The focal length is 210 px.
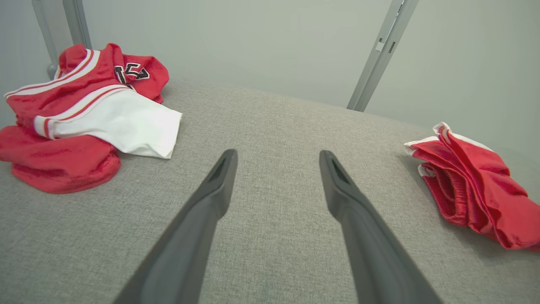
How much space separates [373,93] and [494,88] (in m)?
0.42

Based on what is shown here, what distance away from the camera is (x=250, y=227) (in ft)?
0.62

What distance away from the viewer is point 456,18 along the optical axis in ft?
1.93

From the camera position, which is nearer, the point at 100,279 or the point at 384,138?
the point at 100,279

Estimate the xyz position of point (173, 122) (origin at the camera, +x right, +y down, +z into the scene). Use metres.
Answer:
(-0.125, -0.029, 0.264)

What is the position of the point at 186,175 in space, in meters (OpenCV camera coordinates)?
(-0.089, 0.033, 0.219)

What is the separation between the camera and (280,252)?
0.18m

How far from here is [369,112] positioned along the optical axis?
0.79 metres

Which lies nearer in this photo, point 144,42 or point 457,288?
point 457,288

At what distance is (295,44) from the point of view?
2.186ft

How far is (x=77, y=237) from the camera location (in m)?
0.16

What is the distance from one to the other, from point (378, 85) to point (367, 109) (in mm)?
95

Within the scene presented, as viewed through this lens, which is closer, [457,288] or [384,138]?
[457,288]

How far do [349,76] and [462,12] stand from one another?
0.37 metres

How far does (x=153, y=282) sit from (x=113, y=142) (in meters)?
0.21

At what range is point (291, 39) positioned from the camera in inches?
25.93

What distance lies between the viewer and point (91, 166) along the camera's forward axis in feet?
0.61

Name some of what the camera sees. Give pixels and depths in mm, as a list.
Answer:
- folded garment [472,185]: 217 mm
